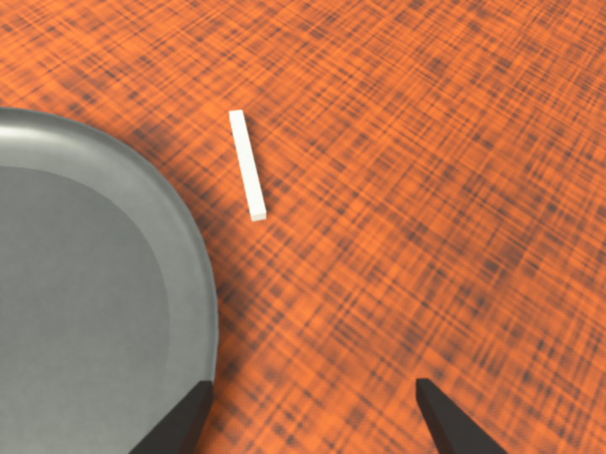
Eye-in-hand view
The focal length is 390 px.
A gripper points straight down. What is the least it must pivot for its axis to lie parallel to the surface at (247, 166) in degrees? 90
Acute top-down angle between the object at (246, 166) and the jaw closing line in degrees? 76
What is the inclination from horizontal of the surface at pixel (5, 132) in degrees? 35
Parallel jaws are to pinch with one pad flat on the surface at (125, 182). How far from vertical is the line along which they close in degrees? 25
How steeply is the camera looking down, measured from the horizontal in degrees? 65
